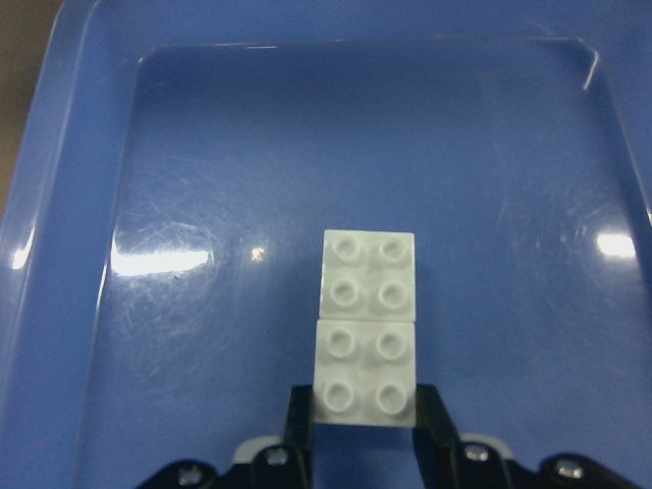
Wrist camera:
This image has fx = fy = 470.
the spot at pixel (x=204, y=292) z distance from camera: 18 centimetres.
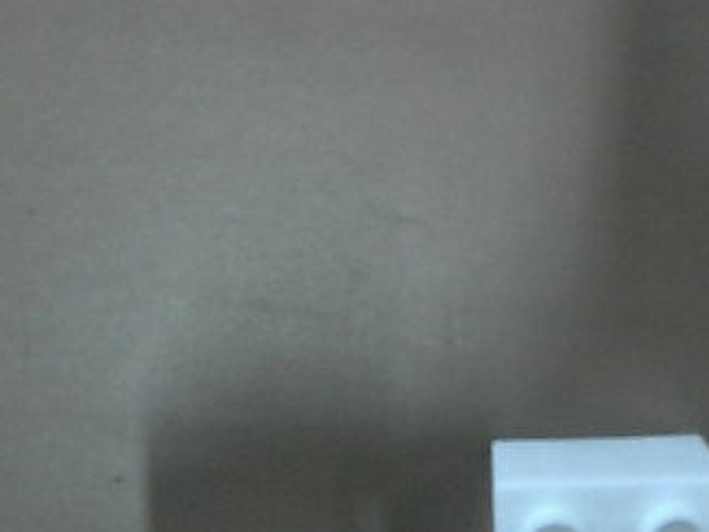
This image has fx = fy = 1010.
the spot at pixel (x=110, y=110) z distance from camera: 16 centimetres.
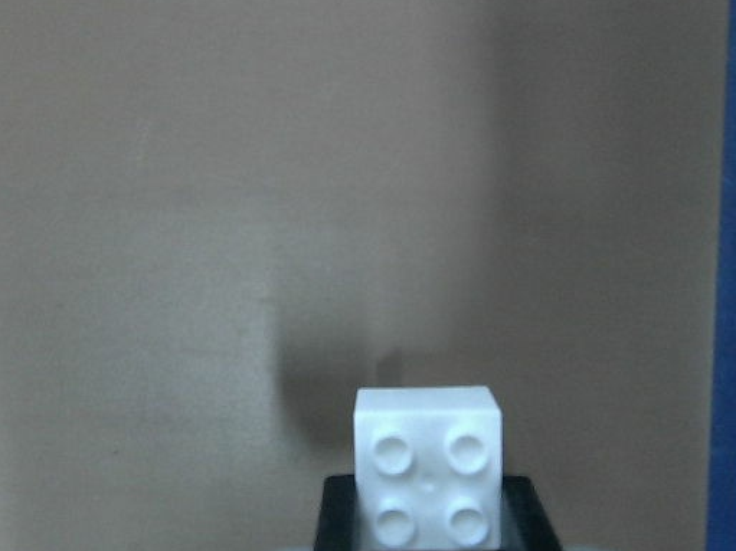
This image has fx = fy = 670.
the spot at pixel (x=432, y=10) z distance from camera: 17 centimetres.
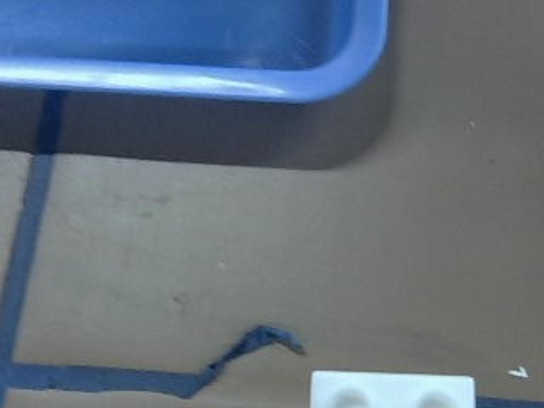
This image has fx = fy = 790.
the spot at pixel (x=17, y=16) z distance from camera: 38 centimetres.
